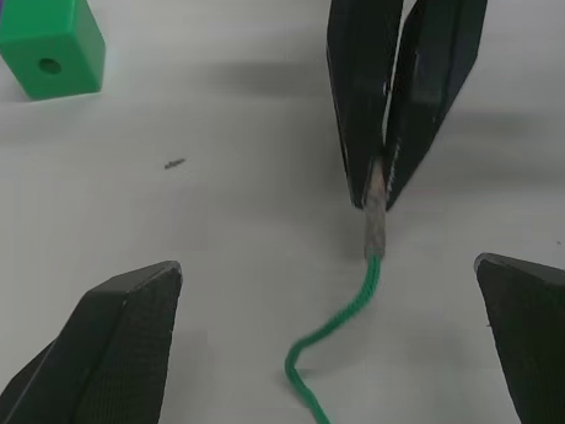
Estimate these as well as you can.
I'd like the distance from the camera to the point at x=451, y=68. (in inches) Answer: 4.4 in
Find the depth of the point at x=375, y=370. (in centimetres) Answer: 12.2 cm
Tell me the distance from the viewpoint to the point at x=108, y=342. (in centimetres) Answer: 6.5 cm
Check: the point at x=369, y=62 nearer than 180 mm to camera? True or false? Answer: True
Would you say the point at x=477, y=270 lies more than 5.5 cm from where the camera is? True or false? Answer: True
